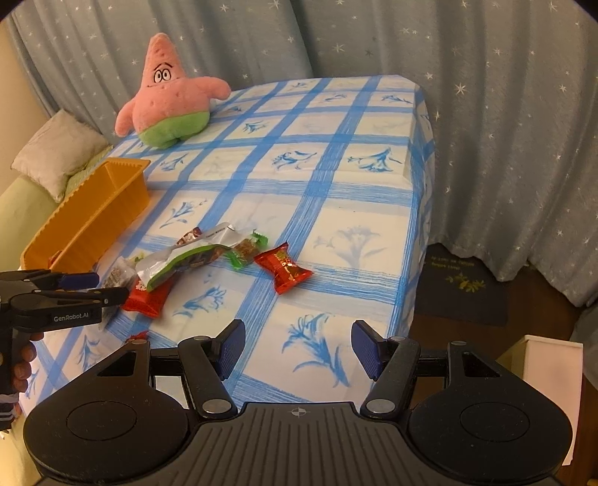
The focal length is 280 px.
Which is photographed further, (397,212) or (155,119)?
(155,119)

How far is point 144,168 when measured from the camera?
33.8 cm

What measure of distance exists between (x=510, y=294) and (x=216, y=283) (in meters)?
1.086

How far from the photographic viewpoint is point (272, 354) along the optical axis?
201 mm

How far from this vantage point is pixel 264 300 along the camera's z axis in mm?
234

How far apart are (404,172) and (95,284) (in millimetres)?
378

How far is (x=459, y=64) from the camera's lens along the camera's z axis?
468 millimetres

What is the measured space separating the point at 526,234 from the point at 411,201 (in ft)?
2.541

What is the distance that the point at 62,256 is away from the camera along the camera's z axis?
265 millimetres

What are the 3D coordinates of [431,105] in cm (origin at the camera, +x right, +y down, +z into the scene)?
(33.3, -38.5, 56.9)

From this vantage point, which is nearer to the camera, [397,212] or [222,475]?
[222,475]

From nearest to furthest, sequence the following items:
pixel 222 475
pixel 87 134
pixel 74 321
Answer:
1. pixel 222 475
2. pixel 74 321
3. pixel 87 134

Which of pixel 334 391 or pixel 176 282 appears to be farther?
pixel 176 282

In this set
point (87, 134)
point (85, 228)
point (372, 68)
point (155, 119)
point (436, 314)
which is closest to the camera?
point (85, 228)

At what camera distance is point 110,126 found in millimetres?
1024

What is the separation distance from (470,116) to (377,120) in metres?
0.419

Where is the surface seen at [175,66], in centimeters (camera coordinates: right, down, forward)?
(-24.7, -38.8, 42.5)

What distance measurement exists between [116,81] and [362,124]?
1.037m

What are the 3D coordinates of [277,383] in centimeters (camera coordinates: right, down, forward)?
(-1.5, 8.9, 18.6)

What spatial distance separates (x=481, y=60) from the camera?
16.92 inches

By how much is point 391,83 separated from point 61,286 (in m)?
0.650

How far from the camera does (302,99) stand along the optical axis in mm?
501

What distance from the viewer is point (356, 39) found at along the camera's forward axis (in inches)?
20.51
